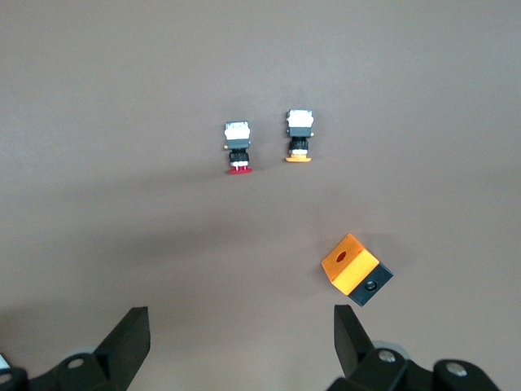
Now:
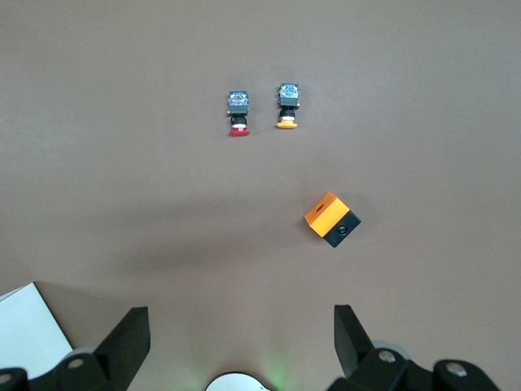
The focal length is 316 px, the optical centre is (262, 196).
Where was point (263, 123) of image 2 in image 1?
[268, 156]
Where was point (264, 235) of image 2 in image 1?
[275, 286]
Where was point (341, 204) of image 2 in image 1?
[369, 255]
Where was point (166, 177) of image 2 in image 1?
[153, 225]
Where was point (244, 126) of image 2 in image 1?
[246, 163]
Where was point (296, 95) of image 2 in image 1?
[309, 124]
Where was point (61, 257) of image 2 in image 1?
[32, 324]
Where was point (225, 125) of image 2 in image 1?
[221, 161]
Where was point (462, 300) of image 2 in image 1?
[505, 347]
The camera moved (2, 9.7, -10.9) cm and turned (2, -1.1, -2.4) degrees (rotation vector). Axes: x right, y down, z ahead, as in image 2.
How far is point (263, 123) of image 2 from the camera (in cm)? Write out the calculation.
Same point in image 1: (268, 156)
Lens distortion: small
Without the rotation = (268, 156) rotated by (-2, 1.1, 2.4) degrees = (275, 168)
Parallax in y = 168 - 123 = 45 px
Pixels from centre = 168 - 196 = -28 px
Depth = (focal length * move down - pixels from centre * move ahead) / parallax = (316 * 9.7 - (-28) * (-10.9)) / 45 = (3065.2 - 305.2) / 45 = 2760 / 45 = 61.3 cm
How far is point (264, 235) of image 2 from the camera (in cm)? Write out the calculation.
Same point in image 1: (275, 286)
Lens distortion: small
Without the rotation = (275, 286) rotated by (-2, 1.1, 2.4) degrees = (277, 299)
Parallax in y = 299 - 235 = 64 px
Pixels from centre = 299 - 196 = 103 px
Depth = (focal length * move down - pixels from centre * move ahead) / parallax = (316 * 9.7 - 103 * (-10.9)) / 64 = (3065.2 - (-1122.7)) / 64 = 4187.9 / 64 = 65.4 cm
